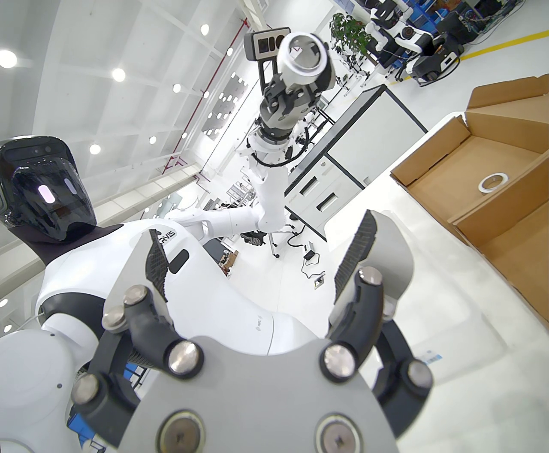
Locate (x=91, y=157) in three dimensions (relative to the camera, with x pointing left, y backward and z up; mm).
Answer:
(3334, -3897, 1175)

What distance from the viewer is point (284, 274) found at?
2826mm

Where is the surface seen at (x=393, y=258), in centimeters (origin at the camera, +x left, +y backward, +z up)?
(-5.0, -7.7, -1.6)

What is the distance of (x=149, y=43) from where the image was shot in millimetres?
3383

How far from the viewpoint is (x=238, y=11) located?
4.506 metres

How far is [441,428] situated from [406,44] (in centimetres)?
304.7

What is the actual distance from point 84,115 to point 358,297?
186.22 inches

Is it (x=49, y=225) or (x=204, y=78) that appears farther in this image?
(x=204, y=78)

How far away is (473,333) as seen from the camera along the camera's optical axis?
0.851 feet

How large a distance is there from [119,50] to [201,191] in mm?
3387

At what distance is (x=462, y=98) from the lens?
1873 millimetres

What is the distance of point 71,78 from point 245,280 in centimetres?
409.8

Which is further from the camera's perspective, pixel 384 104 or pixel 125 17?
pixel 125 17

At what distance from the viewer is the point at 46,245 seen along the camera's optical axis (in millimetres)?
391

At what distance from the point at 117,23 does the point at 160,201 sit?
4009mm

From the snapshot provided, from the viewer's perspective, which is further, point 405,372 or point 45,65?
point 45,65

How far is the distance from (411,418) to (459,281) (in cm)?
39.6

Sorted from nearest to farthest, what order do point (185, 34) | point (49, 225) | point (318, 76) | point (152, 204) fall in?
1. point (318, 76)
2. point (49, 225)
3. point (185, 34)
4. point (152, 204)

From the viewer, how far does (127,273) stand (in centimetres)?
8.9

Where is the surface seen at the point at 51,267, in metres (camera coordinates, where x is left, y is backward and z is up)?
(0.389, -0.361, -0.090)

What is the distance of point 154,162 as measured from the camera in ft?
17.997

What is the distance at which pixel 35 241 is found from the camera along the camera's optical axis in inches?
15.04

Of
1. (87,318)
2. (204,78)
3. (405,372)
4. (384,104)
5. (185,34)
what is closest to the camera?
(405,372)
